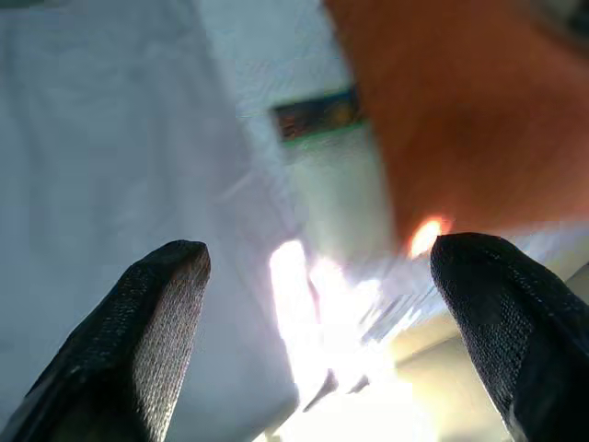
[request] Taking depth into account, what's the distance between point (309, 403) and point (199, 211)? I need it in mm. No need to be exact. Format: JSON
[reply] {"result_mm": 213}
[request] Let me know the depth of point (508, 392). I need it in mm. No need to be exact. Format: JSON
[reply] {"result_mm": 71}
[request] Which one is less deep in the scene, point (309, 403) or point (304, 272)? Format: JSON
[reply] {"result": "point (309, 403)"}
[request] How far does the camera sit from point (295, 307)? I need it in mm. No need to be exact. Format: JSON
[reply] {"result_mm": 352}
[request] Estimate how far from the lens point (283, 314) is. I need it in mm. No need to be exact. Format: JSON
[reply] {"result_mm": 336}
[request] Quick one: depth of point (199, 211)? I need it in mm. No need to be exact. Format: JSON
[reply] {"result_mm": 388}
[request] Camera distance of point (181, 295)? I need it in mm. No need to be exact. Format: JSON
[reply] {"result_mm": 82}
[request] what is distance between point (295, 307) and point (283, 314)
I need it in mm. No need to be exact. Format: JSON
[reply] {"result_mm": 19}
